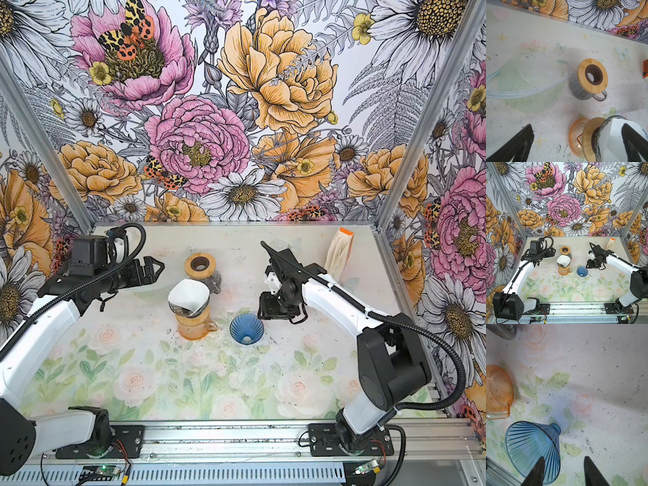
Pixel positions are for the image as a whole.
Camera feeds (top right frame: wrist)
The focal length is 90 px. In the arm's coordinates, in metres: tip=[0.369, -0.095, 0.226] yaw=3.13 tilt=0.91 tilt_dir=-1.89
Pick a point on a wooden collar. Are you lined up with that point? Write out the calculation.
Wooden collar: pixel (589, 134)
Spot straight below the gripper: (551, 122)
Gap right in the picture ≈ 0.077 m
Gap up in the picture ≈ -0.023 m
Picture right, in the arm's axes = (cos(yaw), sin(yaw)) = (cos(3.13), sin(3.13)) = (-1.000, 0.012)
Picture up, in the arm's axes = (-sin(yaw), cos(yaw)) = (-0.012, -1.000)
Move = gap right × picture right + gap up × picture up = 0.077 × (-1.000, 0.012) + (-0.023) × (-0.012, -1.000) = (-0.077, 0.024) m
New position = tip + move = (0.369, -0.095) + (-0.077, 0.024) = (0.292, -0.071) m
Length of the move = √((-0.077)² + 0.024²) = 0.081 m
Lined up (within 0.02 m)? 0.081 ≥ 0.02, so no
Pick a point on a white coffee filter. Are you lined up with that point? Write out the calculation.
White coffee filter: pixel (614, 133)
Spot straight below the gripper: (551, 122)
Gap right in the picture ≈ 0.085 m
Gap up in the picture ≈ -0.012 m
Picture right, in the arm's axes = (cos(yaw), sin(yaw)) = (cos(3.13), sin(3.13)) = (-1.000, 0.012)
Picture up, in the arm's axes = (-sin(yaw), cos(yaw)) = (-0.012, -1.000)
Move = gap right × picture right + gap up × picture up = 0.085 × (-1.000, 0.012) + (-0.012) × (-0.012, -1.000) = (-0.085, 0.013) m
New position = tip + move = (0.369, -0.095) + (-0.085, 0.013) = (0.284, -0.082) m
Length of the move = √((-0.085)² + 0.013²) = 0.086 m
Lined up (within 0.02 m)? 0.086 ≥ 0.02, so no
